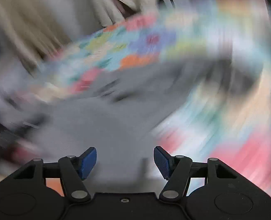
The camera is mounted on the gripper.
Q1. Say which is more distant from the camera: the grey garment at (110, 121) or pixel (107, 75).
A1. Pixel (107, 75)

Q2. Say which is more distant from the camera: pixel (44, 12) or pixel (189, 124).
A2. Pixel (44, 12)

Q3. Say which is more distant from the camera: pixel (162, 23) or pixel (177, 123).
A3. Pixel (162, 23)

